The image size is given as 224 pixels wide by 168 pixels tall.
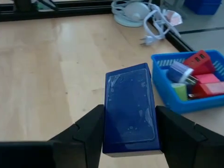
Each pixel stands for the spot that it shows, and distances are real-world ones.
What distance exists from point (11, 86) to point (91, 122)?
0.886 ft

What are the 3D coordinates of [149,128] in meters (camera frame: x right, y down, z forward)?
(0.021, 0.026, 0.087)

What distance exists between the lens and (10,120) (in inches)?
9.31

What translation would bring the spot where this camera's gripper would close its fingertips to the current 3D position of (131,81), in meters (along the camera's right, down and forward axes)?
(0.002, -0.021, 0.001)

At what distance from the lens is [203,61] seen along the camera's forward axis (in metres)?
0.27

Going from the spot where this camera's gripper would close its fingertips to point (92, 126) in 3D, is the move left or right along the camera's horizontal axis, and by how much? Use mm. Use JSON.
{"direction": "left", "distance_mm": 21}

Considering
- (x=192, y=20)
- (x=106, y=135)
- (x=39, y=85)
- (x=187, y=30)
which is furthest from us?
(x=192, y=20)

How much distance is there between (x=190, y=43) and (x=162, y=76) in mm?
2095

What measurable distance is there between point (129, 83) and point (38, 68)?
0.882 ft

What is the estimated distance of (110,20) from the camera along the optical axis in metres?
0.48

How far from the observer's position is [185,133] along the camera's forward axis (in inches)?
2.57

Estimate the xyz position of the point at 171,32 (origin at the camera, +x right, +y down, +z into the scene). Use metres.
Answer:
(0.168, -0.148, 0.426)

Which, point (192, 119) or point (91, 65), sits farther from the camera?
point (91, 65)

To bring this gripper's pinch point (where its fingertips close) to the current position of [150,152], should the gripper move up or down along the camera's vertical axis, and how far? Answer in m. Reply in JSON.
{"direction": "down", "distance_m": 0.020}

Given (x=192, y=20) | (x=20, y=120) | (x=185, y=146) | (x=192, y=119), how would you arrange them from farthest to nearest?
(x=192, y=20)
(x=192, y=119)
(x=20, y=120)
(x=185, y=146)

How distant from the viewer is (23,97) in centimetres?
26.6

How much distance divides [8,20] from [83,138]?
19.76 inches

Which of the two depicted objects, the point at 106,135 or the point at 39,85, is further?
the point at 39,85

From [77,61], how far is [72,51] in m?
0.04

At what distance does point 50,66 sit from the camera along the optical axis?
324 millimetres

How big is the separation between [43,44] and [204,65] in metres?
0.36

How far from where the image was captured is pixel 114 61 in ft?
1.15

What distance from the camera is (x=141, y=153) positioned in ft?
0.29

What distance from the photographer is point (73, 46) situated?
37.6 cm

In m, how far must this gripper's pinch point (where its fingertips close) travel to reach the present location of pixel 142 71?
0.03

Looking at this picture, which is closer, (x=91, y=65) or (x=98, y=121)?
(x=98, y=121)

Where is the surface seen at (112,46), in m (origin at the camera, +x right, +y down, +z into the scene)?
(0.002, -0.097, 0.389)
